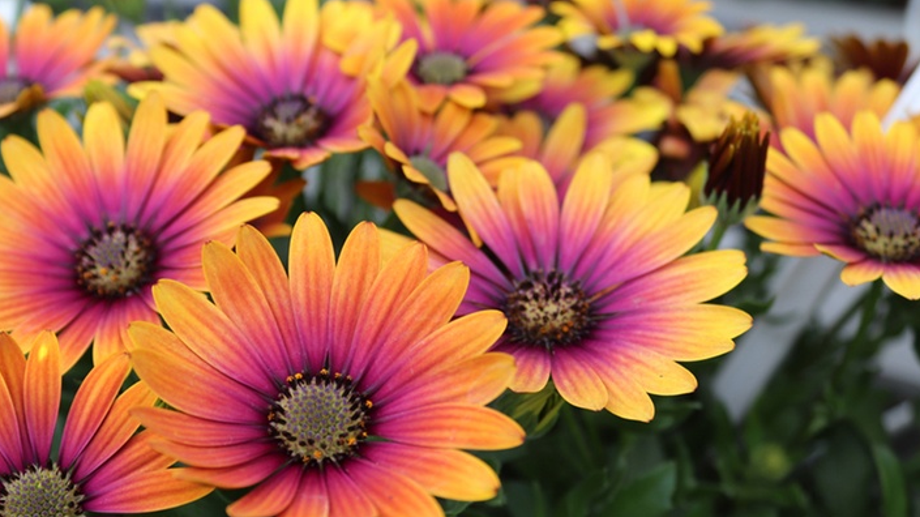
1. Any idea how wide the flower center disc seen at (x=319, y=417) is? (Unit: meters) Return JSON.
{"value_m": 0.018}
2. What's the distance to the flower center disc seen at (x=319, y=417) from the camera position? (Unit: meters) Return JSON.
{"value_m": 0.242}
